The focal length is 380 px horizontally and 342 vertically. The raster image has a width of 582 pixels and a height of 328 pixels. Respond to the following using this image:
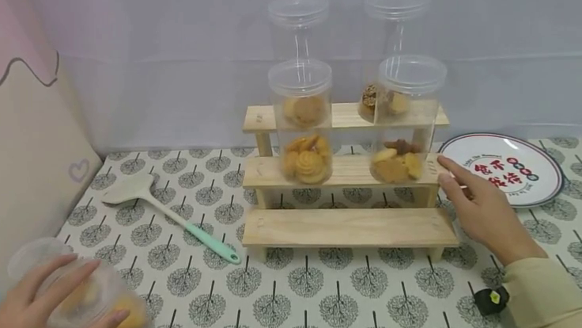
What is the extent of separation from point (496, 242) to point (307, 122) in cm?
28.7

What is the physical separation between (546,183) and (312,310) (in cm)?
45.2

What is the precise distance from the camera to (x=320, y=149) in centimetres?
52.1

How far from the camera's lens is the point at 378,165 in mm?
522

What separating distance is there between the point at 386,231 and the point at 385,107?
187mm

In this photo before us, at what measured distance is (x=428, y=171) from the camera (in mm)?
533

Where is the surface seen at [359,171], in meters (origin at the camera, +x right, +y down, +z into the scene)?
(0.098, 0.012, 0.546)

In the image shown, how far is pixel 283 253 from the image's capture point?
58.2cm

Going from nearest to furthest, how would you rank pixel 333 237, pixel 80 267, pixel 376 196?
pixel 80 267
pixel 333 237
pixel 376 196

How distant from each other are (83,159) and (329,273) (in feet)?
1.716

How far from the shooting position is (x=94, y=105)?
71.8cm

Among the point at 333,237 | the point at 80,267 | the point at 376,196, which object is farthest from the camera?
the point at 376,196

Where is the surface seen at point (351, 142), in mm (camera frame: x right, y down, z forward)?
(125, -50, 771)

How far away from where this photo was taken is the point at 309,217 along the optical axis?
0.562 meters

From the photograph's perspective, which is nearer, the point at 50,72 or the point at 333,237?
the point at 333,237

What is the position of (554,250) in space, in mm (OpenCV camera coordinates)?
(376, 135, 548)

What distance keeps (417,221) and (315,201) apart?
0.594 feet

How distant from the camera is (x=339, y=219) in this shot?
1.822 ft

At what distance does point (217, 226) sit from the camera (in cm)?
62.6

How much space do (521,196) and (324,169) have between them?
34.8 cm

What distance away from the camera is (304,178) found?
52.3 cm

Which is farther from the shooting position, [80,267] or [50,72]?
[50,72]
